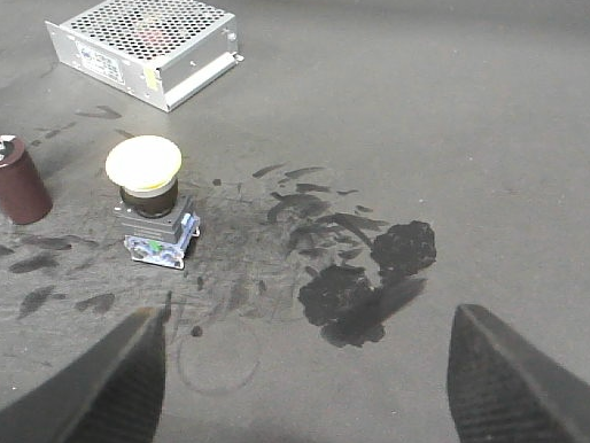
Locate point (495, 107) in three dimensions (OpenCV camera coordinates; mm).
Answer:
(161, -92, 453)

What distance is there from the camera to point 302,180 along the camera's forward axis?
0.398 metres

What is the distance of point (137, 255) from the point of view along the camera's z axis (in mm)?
348

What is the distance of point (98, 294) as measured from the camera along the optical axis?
0.335 m

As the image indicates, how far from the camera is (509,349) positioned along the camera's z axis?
0.096 meters

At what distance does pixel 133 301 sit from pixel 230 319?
58 mm

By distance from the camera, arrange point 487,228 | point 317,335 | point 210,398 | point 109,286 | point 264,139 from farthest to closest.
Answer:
point 264,139, point 487,228, point 109,286, point 317,335, point 210,398

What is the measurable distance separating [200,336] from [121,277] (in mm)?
66

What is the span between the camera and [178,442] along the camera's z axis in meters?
0.277

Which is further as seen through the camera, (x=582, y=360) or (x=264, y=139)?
(x=264, y=139)

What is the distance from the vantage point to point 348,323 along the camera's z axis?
32.0 centimetres

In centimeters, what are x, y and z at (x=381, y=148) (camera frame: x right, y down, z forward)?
(6.4, -5.4, 42.0)

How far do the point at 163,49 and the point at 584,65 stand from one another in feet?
1.178

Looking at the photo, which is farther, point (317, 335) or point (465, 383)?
point (317, 335)

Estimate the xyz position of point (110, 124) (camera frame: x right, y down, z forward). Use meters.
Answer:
(-0.142, -0.075, 0.441)

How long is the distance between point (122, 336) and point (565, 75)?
1.591 feet

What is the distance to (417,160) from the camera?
412mm

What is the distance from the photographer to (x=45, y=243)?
36.1cm

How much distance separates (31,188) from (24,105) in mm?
135

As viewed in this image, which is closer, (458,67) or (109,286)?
(109,286)

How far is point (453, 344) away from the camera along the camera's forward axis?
116mm

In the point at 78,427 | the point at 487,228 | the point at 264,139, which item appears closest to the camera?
the point at 78,427

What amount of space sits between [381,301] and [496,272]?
74mm
